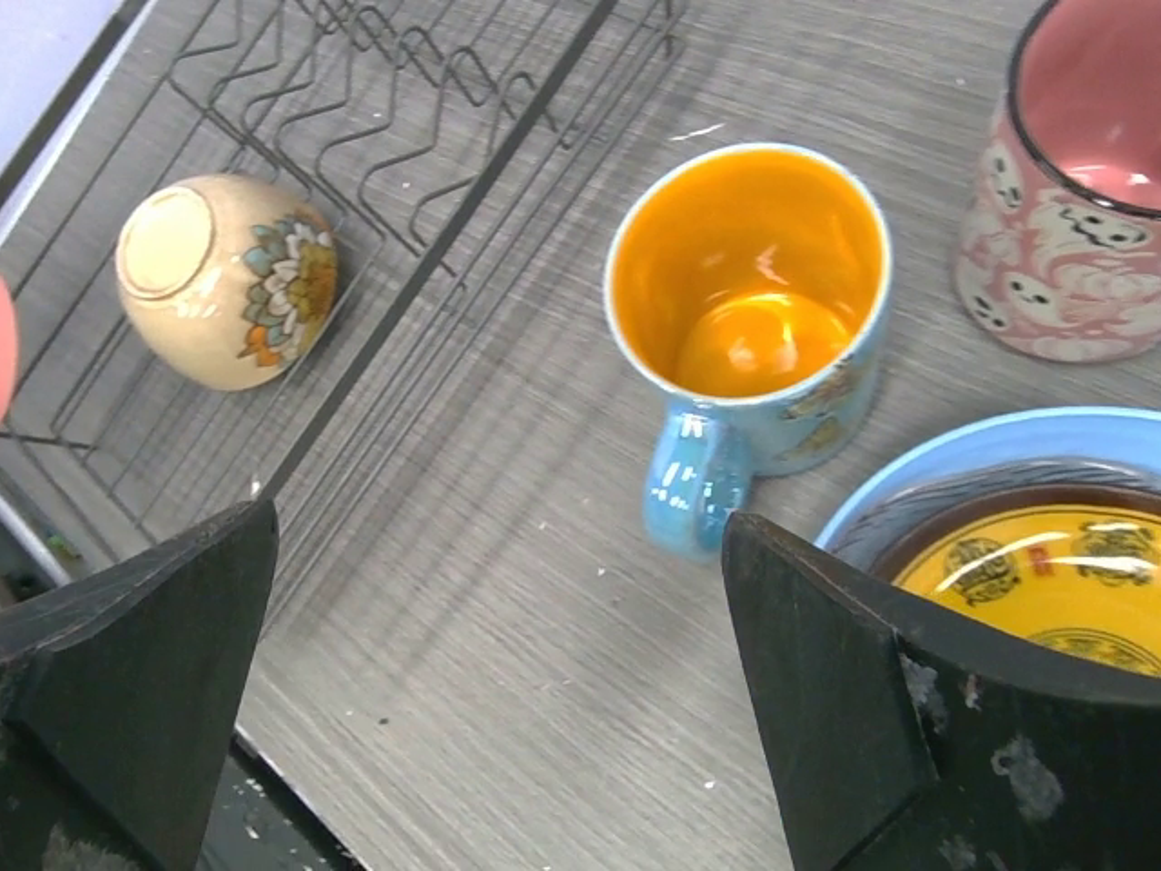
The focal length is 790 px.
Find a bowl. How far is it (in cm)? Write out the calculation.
Pixel: (224, 253)
Opposite edges: (123, 227), (324, 328)
Size in the image = √((324 - 123)² + (328 - 227)²) = 225 px
Physical size ≈ 10.8 cm
Depth = focal length · physical size / size in the image = 790 · 10.8 / 225 = 37.9 cm
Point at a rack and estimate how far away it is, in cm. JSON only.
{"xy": [432, 113], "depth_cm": 44.2}
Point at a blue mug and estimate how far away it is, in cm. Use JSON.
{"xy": [751, 253], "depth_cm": 30.0}
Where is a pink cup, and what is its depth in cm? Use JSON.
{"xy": [1121, 216], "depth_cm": 19.5}
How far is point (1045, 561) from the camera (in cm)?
27.4
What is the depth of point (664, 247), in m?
0.274
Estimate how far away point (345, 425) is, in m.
0.416
